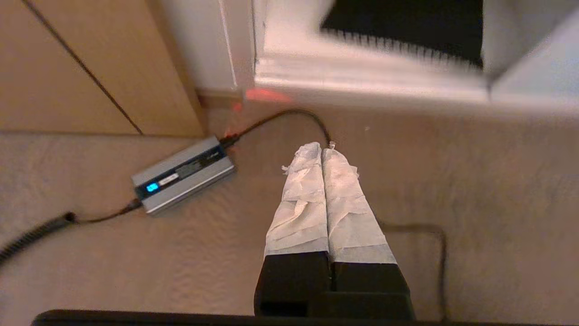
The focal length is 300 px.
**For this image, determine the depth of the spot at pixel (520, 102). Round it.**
About 33 in.

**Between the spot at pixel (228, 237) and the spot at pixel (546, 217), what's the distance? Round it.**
Around 34 in.

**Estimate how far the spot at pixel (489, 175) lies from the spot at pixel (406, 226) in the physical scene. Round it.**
It's about 12 in.

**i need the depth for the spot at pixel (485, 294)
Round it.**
The camera is 28 in from the spot at pixel (485, 294).

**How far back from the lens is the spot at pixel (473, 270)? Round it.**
Depth: 29 in.

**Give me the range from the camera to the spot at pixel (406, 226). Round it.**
About 30 in.

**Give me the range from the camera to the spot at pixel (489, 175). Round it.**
Depth: 33 in.

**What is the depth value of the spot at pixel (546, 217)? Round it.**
I'd estimate 31 in.

